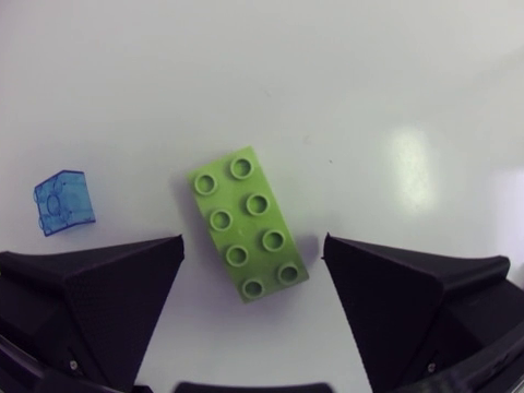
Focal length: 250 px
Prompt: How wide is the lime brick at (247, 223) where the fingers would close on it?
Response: It measures about 3.0 cm.

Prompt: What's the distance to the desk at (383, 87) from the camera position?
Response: It's 12.0 cm away.

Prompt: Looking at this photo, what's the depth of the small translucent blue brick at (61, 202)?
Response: Close to 10.5 cm.

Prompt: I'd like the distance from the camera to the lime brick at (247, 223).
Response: Close to 9.9 cm.

